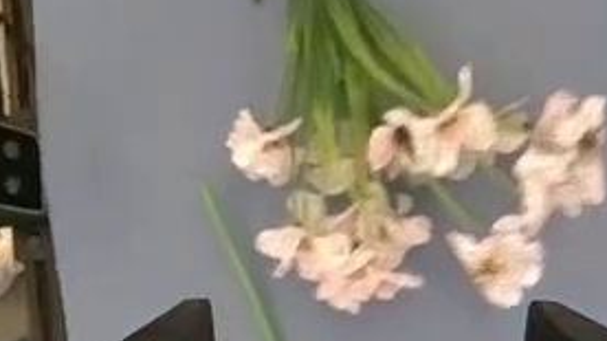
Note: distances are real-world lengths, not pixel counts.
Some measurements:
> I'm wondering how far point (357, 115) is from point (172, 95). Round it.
That's roughly 4 inches.
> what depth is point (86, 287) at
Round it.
Maybe 14 inches.
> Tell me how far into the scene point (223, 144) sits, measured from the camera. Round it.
Looks like 14 inches.
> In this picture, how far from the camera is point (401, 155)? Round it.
12 inches from the camera.
